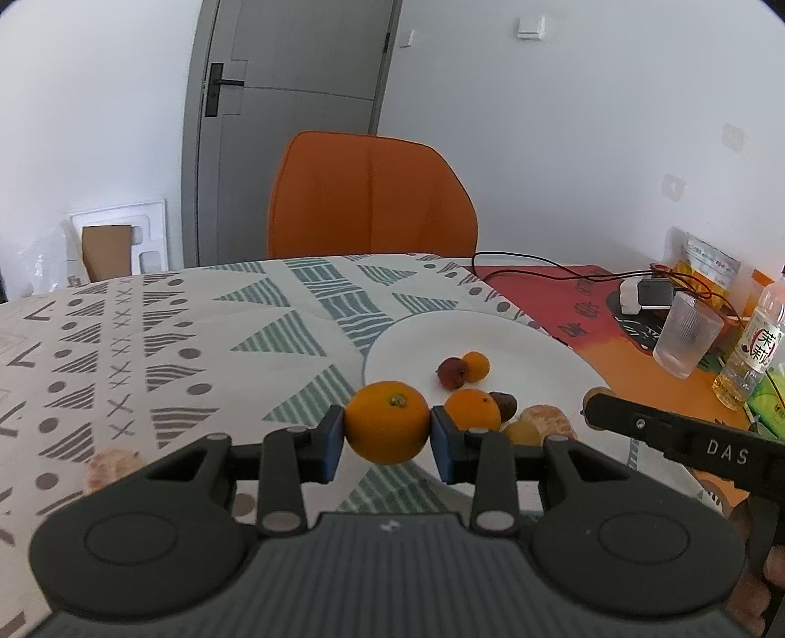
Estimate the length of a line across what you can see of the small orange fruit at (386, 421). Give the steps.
True size ~ 3.2 cm
Endpoints: (386, 381), (386, 464)
Size in the image = 464 - 381 = 83 px
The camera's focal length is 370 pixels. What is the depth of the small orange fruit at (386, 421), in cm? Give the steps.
Distance from the camera = focal length * true size / size in the image = 370 * 3.2 / 83 = 14.3 cm
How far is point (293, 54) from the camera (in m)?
1.173
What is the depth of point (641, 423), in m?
0.148
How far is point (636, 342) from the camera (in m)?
0.455
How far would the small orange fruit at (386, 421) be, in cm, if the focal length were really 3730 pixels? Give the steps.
Distance from the camera = focal length * true size / size in the image = 3730 * 3.2 / 83 = 143.8 cm
